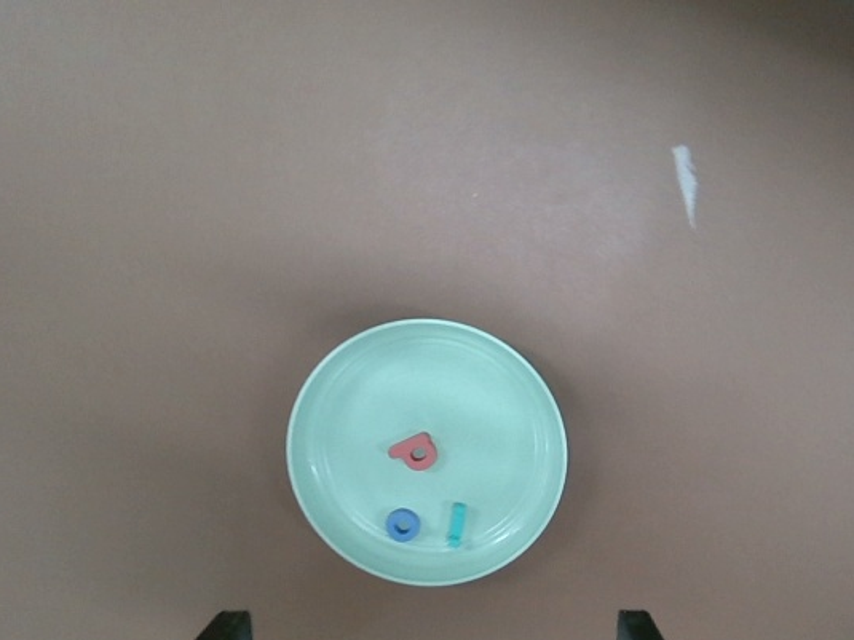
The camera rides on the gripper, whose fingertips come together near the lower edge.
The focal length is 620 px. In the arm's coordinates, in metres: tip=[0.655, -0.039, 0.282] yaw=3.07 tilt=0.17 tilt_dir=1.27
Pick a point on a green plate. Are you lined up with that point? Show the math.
Green plate: at (447, 382)
Where the gripper would land: (476, 375)
Gap right in the picture ≈ -0.021 m
Gap up in the picture ≈ -0.005 m
Picture right, in the arm's axes = (cos(yaw), sin(yaw)) = (cos(3.07), sin(3.07)) = (-0.997, 0.072)
Picture up, in the arm's axes = (-sin(yaw), cos(yaw)) = (-0.072, -0.997)
Move = gap right × picture right + gap up × picture up = -0.021 × (-0.997, 0.072) + (-0.005) × (-0.072, -0.997) = (0.021, 0.003) m
New position = tip + move = (0.655, -0.039) + (0.021, 0.003) = (0.676, -0.036) m
Distance to move = √(0.021² + 0.003²) = 0.021 m
Lined up (within 0.02 m)? 0.021 ≥ 0.02, so no
